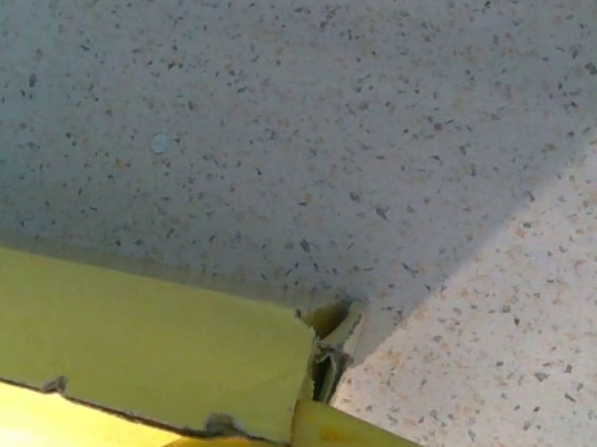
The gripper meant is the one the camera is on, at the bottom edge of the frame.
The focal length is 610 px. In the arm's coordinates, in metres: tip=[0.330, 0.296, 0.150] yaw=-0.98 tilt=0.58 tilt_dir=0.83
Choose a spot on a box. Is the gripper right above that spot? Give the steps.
Box: pixel (50, 364)
Spot straight below the gripper: (346, 343)
Offset right in the image ≈ -0.034 m
Offset up in the image ≈ 0.013 m (measured parallel to the ground, though from here the point appears below the landing spot)
Image right, in the arm's axes = (cos(yaw), sin(yaw)) = (cos(-0.98), sin(-0.98)) = (0.557, -0.830)
Image up, in the arm's axes = (-sin(yaw), cos(yaw)) = (0.830, 0.557)
Move = offset right · image right + offset up · image up = -0.034 · (0.557, -0.830) + 0.013 · (0.830, 0.557) = (-0.008, 0.035) m
Goal = tip + move = (0.330, 0.296) + (-0.008, 0.035) = (0.322, 0.331) m
Length of the move = √((-0.008)² + 0.035²) = 0.036 m
Lined up (within 0.02 m)? 0.036 ≥ 0.02, so no
